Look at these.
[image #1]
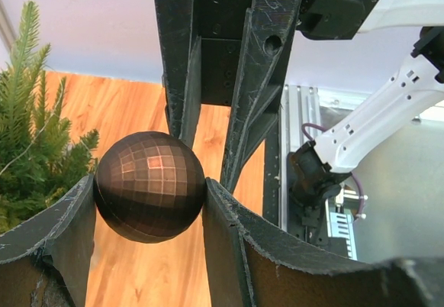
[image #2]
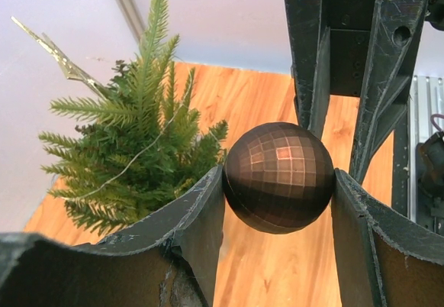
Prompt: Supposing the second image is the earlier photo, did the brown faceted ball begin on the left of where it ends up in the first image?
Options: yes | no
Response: no

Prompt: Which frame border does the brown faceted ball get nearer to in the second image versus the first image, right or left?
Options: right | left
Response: right

